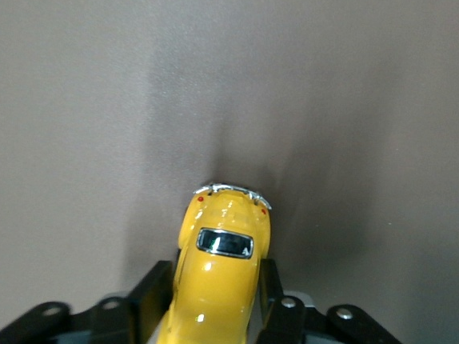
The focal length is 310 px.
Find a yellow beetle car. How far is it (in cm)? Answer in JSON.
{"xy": [225, 230], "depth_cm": 14.2}
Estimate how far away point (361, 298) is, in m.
0.177
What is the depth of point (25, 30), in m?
0.153
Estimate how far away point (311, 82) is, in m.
0.162
